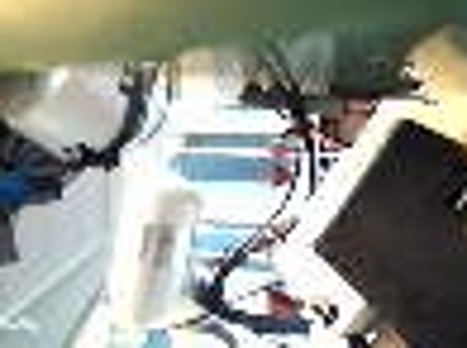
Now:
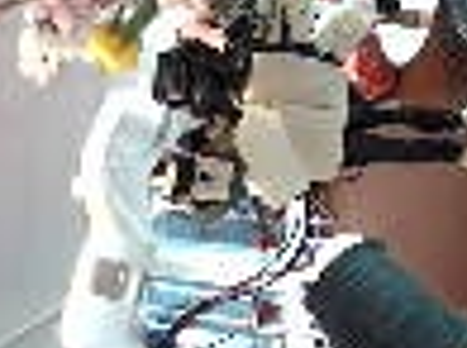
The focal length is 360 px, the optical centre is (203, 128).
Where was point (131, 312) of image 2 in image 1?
[182, 270]
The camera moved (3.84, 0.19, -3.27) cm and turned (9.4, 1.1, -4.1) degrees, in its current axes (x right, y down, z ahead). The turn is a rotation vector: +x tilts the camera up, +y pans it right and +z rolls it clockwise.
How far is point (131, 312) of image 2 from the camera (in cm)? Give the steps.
Match in image 1: (182, 270)
Lens distortion: too large to triangulate
Depth ≈ 37.0 cm
